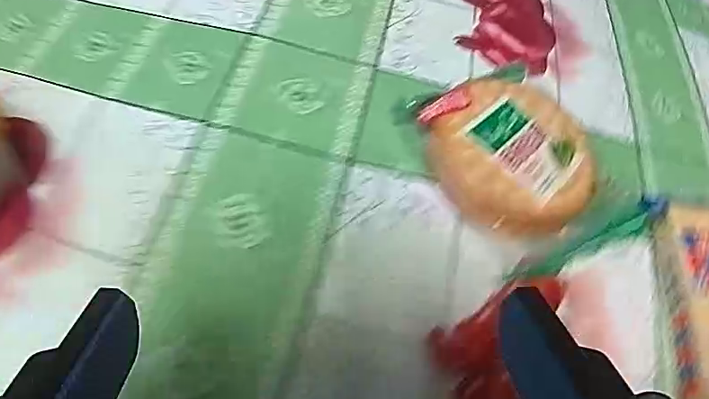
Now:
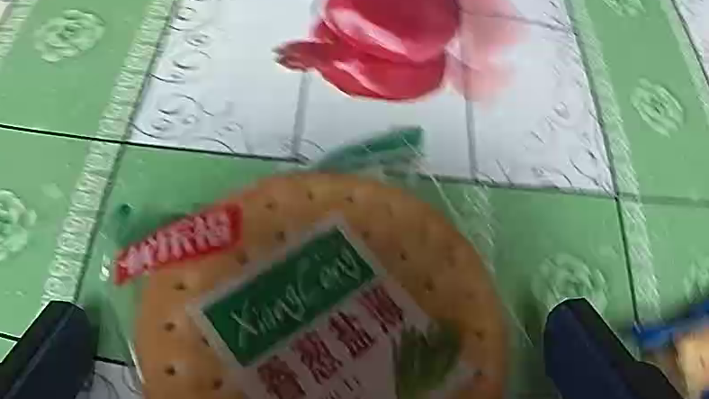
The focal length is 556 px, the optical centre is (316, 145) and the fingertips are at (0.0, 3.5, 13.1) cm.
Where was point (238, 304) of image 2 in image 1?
[482, 128]
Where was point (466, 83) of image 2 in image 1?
[557, 73]
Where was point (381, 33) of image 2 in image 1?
[511, 39]
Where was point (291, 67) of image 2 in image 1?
[464, 48]
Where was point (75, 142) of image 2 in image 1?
[343, 62]
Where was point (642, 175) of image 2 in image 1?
[654, 141]
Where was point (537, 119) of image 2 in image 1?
[595, 99]
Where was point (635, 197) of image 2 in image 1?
[648, 151]
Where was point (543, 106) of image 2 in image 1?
[599, 94]
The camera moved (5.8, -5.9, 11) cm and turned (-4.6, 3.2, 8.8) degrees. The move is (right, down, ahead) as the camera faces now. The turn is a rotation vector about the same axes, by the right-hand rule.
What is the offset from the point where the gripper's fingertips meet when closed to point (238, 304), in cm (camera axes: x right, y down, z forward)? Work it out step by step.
In image 1: (482, 128)
Lens distortion: small
With the camera's turn undone = (482, 128) rotated by (4.6, -3.2, -8.8) degrees = (442, 61)
Parallax in y = 61 - 304 = -243 px
Pixels from centre = 61 - 145 = -84 px
Depth = (focal length * move down - pixels from centre * move ahead) / parallax = (556 * (-5.9) - (-84) * 11) / (-243) = (-3280.4 - (-924)) / (-243) = -2356.4 / (-243) = 9.7 cm
Right of the camera = (x - centre x) * depth / focal length = (238 - 316) * 9.7 / 556 = -1.4 cm
Down from the camera = (y - centre y) * depth / focal length = (304 - 145) * 9.7 / 556 = 2.8 cm
From the fingertips = (right, down, depth) - fingertips = (-1.4, 2.8, 9.7) - (0.0, 3.5, 13.1) = (-1.4, -0.7, -3.4) cm
Between the fingers? maybe
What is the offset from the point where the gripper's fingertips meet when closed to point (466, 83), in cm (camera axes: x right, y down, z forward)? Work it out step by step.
In image 1: (557, 73)
Lens distortion: too large to triangulate
Estimated depth ≈ 16.4 cm
Right of the camera ≈ 4.6 cm
Down from the camera ≈ -1.9 cm
From the fingertips = (right, down, depth) - fingertips = (4.6, -1.9, 16.4) - (0.0, 3.5, 13.1) = (4.6, -5.4, 3.3) cm
Between the fingers? no
